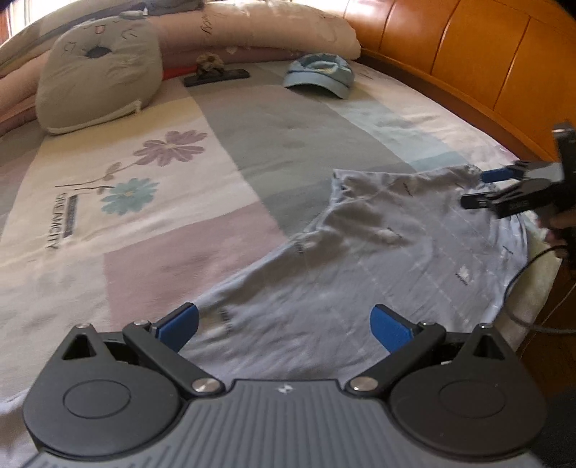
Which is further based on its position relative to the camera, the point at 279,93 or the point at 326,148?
the point at 279,93

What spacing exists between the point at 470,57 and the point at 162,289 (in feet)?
3.14

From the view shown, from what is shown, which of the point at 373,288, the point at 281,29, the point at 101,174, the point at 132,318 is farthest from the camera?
the point at 281,29

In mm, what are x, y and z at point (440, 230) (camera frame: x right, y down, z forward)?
(179, -14, 274)

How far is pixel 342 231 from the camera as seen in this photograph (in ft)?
0.82

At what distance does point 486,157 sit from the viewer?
443 millimetres

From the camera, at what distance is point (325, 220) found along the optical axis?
0.25 metres

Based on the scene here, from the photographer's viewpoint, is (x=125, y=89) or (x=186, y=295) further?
(x=125, y=89)

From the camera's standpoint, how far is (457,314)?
20.5 cm

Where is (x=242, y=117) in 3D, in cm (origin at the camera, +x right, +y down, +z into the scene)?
(-7.1, -20.8, 41.1)

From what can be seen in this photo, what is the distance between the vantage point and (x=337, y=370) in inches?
6.68

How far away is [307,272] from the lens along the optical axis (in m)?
0.22

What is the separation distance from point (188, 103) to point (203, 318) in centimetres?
44.0

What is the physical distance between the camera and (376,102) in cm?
55.0

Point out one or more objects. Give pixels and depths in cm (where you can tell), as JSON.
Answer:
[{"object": "grey cushion", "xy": [97, 75], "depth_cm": 36.0}, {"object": "pale grey-blue T-shirt", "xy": [378, 259], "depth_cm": 23.7}, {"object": "rolled quilt", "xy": [274, 32], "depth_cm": 63.0}, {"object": "bedspread", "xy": [126, 187], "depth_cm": 28.0}, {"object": "wooden headboard", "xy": [486, 64]}, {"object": "cable", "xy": [509, 288]}]

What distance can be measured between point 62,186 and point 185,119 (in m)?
0.23

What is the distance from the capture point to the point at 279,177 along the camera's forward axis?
0.31 m

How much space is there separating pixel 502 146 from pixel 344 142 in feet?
1.82
